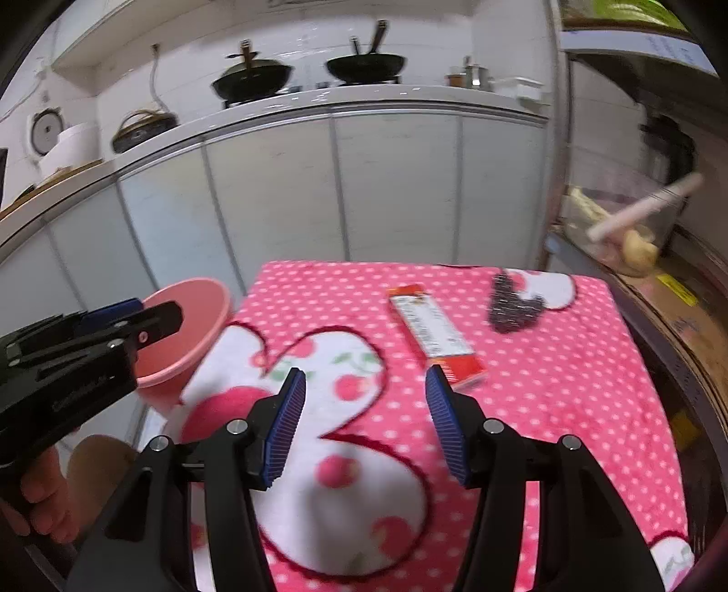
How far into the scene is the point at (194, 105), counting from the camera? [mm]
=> roughly 928 mm
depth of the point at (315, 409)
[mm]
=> roughly 224 mm
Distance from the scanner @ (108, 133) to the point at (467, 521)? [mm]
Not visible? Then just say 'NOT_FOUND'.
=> NOT_FOUND
